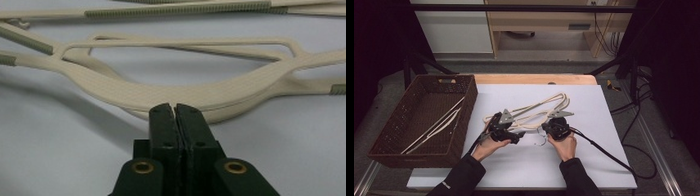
Estimate, in the real 3D scene, the distance from the point at x=309, y=36 to the point at x=70, y=29. 19.0 cm.
Estimate, in the real 3D scene, the distance from the point at x=183, y=145 to the point at x=234, y=109. 9.3 cm.
Estimate, in the real 3D scene, the distance from the point at x=326, y=43 to the point at x=5, y=66. 24.5 cm.
How far back from the lens is the point at x=234, y=109? 17.0 cm.
